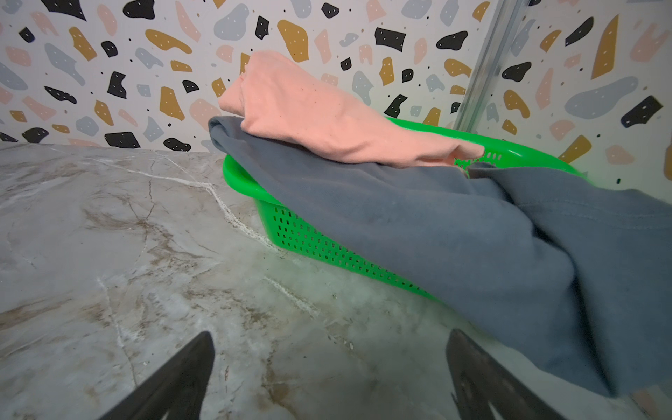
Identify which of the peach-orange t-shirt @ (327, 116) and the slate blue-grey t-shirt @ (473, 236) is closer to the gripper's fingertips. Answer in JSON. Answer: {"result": "slate blue-grey t-shirt"}
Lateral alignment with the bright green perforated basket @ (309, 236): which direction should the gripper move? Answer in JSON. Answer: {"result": "left"}
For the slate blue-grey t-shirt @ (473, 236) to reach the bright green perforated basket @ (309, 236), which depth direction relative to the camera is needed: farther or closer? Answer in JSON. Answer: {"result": "farther"}
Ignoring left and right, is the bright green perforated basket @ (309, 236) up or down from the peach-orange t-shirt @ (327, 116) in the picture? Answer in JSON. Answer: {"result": "down"}
